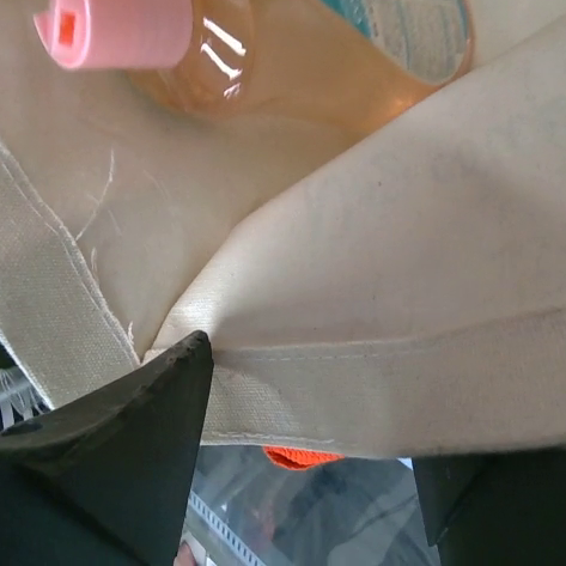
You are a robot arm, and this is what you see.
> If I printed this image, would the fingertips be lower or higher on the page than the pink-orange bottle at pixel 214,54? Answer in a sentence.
In the image, the fingertips appear lower than the pink-orange bottle at pixel 214,54.
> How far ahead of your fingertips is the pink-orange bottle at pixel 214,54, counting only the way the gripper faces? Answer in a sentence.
The forward offset of the pink-orange bottle at pixel 214,54 from the gripper's fingertips along the tool axis is 93 mm.
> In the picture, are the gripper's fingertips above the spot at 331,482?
Yes.
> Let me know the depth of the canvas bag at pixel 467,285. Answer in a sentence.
The canvas bag at pixel 467,285 lies at roughly 103 mm from the camera.
